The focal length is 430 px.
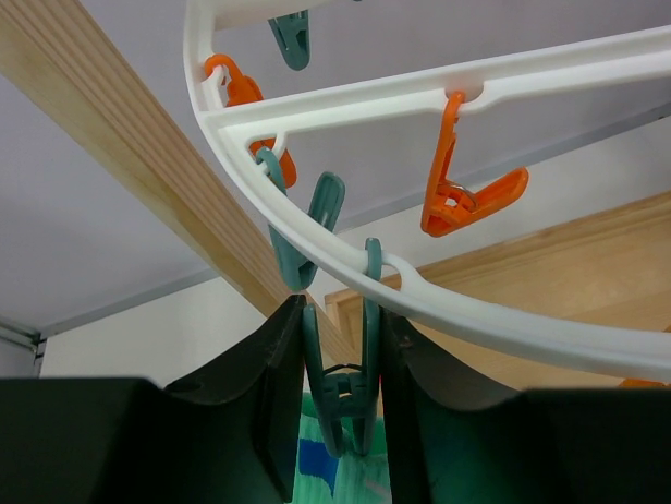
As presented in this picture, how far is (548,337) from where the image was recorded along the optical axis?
0.099 meters

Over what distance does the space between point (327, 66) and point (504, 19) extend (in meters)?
0.209

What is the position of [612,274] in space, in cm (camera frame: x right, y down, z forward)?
(34.0, 2.7, 51.6)

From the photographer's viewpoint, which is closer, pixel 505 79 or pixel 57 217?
pixel 505 79

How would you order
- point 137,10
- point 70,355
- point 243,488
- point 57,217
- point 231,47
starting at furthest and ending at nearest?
point 70,355, point 57,217, point 231,47, point 137,10, point 243,488

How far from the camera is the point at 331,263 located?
119 mm

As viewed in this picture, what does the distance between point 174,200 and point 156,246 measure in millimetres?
522

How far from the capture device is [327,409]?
125 mm

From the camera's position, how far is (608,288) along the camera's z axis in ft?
1.668

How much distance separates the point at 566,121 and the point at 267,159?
2.049 feet

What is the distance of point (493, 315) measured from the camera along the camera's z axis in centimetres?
10.5

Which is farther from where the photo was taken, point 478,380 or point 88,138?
point 88,138

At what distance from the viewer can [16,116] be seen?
0.464 m

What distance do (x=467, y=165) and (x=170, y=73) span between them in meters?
0.435

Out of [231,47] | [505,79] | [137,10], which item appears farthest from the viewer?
[231,47]

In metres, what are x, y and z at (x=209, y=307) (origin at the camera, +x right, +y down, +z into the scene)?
(-0.203, 0.089, 0.688)

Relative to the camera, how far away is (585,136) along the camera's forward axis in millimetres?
637

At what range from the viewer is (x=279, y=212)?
0.129 metres

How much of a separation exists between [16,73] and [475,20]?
47.2 centimetres

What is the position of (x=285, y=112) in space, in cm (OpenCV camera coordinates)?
(-1.7, -4.8, 14.6)

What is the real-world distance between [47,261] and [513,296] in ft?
2.241

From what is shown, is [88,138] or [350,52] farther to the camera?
[350,52]

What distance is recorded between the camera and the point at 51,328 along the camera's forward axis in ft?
2.563
